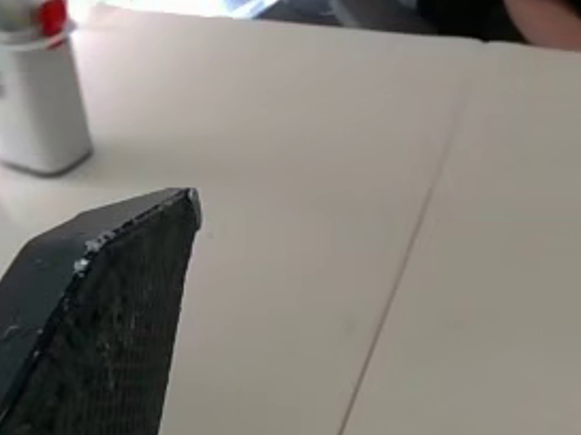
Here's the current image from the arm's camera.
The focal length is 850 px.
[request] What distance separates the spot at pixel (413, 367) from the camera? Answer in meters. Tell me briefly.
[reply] Roughly 0.416 metres.
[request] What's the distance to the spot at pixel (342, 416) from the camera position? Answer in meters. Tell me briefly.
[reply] Somewhere near 0.396 metres.
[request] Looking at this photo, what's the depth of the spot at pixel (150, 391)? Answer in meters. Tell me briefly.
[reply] Around 0.087 metres.
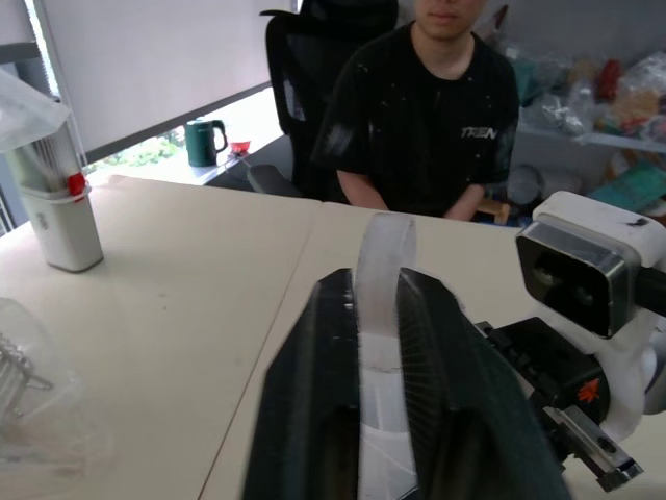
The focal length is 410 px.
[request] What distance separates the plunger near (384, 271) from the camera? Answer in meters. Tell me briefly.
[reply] Roughly 0.097 metres.
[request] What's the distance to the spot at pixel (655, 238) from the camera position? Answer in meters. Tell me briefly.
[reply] Somewhere near 0.146 metres.
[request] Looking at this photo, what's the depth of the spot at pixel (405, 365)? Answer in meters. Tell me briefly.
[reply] Around 0.078 metres.
